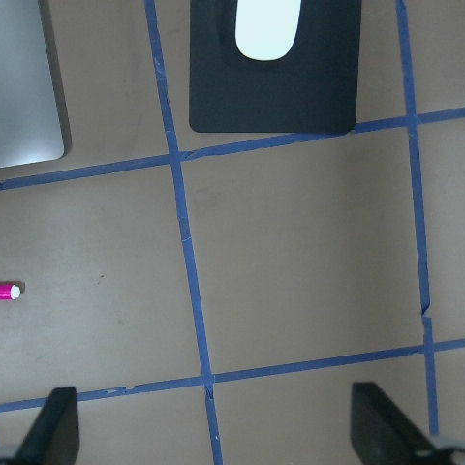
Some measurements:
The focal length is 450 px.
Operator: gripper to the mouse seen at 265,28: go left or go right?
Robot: Right.
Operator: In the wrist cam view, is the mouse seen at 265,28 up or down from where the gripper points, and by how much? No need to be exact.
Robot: Up 227mm.
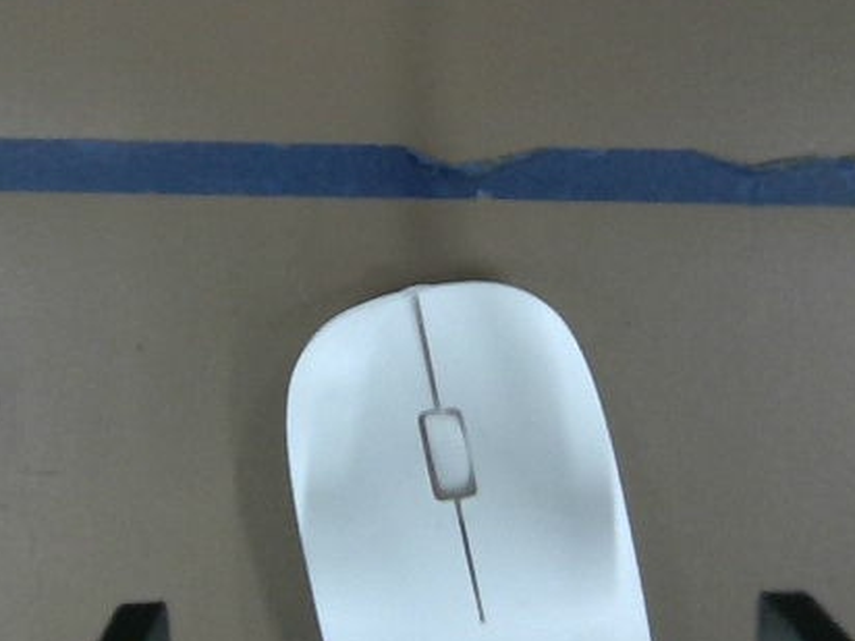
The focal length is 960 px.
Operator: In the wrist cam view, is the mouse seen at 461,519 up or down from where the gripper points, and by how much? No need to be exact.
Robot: Up 15mm.
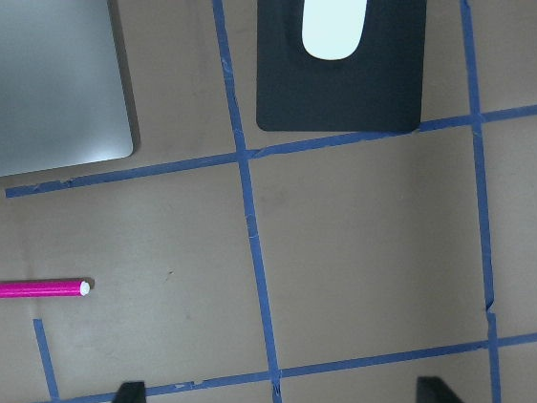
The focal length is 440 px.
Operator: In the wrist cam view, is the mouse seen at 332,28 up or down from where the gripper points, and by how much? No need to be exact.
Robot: Up 227mm.
